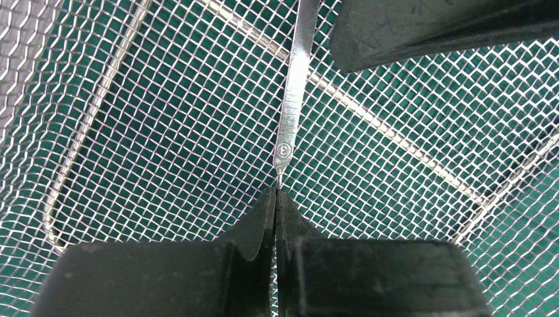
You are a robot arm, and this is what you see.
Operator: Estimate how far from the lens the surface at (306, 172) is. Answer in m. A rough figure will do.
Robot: 0.15 meters.
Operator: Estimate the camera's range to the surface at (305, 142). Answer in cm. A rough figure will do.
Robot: 14 centimeters.
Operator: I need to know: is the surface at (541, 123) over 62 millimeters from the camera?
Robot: Yes.
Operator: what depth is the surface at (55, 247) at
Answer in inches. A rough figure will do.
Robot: 6 inches.
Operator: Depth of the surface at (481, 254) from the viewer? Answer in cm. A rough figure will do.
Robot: 17 centimeters.
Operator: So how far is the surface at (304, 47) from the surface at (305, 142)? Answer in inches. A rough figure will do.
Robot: 2 inches.
